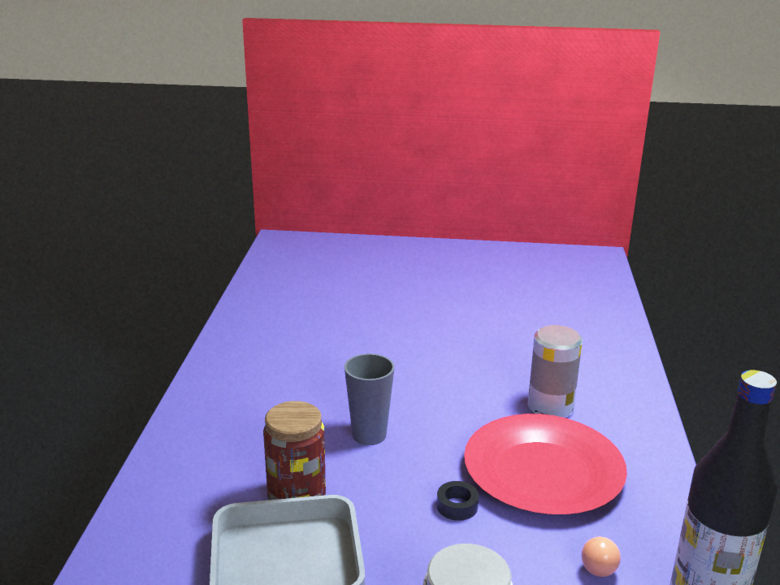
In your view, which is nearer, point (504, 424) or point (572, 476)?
point (572, 476)

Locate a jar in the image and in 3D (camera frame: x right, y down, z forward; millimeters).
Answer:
(294, 451), at (-111, 184, 1027)

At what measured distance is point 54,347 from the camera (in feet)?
8.77

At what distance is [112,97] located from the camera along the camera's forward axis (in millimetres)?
5256

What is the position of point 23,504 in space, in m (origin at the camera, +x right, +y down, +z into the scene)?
(-0.845, 0.489, 2.043)

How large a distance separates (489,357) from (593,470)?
0.31 meters

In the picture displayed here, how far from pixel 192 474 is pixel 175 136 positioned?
369.6 cm

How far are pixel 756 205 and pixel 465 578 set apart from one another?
11.046 feet

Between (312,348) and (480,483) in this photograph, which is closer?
(480,483)

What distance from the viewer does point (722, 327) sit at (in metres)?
2.83

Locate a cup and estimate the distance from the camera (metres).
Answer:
(369, 396), 1.153 metres

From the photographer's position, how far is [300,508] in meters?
1.05

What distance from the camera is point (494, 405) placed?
128.6 cm

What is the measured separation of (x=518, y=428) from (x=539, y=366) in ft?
0.29

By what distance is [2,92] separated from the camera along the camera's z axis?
209.78 inches

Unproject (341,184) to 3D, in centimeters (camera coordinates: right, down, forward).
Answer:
(-9.8, -21.8, 179.5)

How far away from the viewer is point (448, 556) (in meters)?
0.86

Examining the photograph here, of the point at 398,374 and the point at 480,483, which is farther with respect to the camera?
the point at 398,374

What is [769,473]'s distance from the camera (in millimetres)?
823
